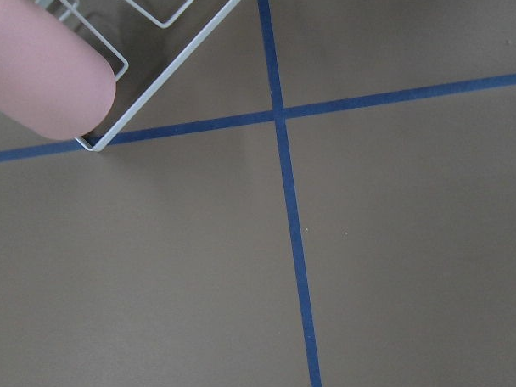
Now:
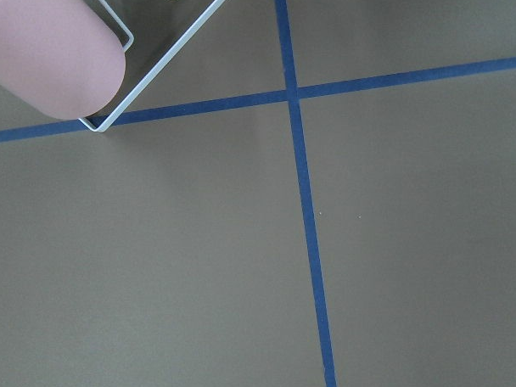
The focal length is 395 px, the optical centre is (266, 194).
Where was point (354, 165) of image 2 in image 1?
[340, 183]
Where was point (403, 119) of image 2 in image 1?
[388, 137]
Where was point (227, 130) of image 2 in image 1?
[217, 149]
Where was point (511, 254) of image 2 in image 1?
[502, 273]
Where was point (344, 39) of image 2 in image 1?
[329, 61]
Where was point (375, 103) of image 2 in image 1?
[360, 122]
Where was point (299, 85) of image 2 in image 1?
[285, 105]
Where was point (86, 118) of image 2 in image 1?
[82, 138]
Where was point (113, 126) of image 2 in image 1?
[109, 145]
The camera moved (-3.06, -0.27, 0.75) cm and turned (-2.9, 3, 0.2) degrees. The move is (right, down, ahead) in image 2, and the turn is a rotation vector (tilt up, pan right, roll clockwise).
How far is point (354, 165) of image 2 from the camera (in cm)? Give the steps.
In image 1: (340, 183)
Lens distortion: small
With the camera's turn undone = (340, 183) rotated by (2.9, -3, -0.2) degrees = (319, 163)
Disparity in x = 319 - 354 = -35 px
Pixels from centre = 319 - 266 = 53 px
Depth = (focal length · move right - pixels from centre · move ahead) / disparity = (395 · (-3.06) - 53 · 0.75) / (-35) = (-1208.7 - 39.75) / (-35) = -1248.45 / (-35) = 35.7 cm
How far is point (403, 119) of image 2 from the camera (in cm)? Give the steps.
In image 1: (388, 137)
Lens distortion: small
With the camera's turn undone = (388, 137) rotated by (2.9, -3, -0.2) degrees = (366, 117)
Disparity in x = 366 - 403 = -37 px
Pixels from centre = 366 - 266 = 100 px
Depth = (focal length · move right - pixels from centre · move ahead) / disparity = (395 · (-3.06) - 100 · 0.75) / (-37) = (-1208.7 - 75) / (-37) = -1283.7 / (-37) = 34.7 cm
